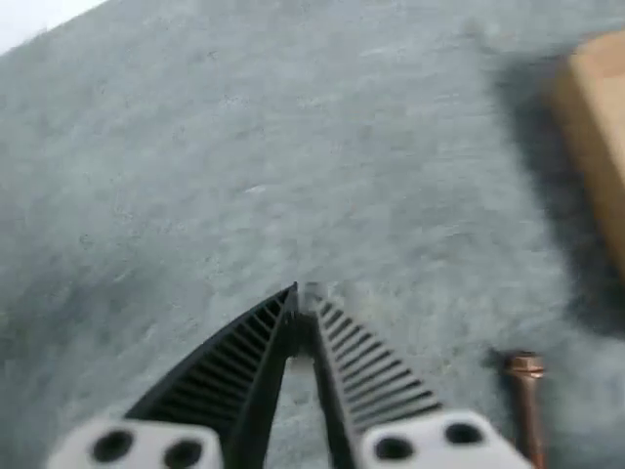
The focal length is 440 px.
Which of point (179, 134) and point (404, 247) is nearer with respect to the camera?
point (404, 247)

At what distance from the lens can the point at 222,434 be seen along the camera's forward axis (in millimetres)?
81

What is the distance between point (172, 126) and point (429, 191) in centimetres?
16.0

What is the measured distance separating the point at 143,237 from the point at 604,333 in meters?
0.261

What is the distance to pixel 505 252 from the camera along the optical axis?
9.56 inches

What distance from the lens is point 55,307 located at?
25.9 centimetres

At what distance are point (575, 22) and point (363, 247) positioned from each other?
185 millimetres

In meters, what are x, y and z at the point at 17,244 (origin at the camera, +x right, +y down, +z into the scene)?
(-0.178, 0.005, 0.268)

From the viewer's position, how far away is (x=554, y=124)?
253 millimetres

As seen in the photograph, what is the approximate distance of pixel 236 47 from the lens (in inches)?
10.89

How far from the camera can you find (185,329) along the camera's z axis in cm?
25.0

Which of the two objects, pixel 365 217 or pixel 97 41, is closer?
pixel 365 217

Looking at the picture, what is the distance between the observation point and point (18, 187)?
27.4 cm

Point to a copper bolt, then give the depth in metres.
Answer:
(527, 405), 0.222 metres

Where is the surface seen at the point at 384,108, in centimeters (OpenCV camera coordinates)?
(4.4, -7.6, 26.2)

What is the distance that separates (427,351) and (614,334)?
98mm

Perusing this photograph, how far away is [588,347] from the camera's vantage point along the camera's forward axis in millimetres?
232
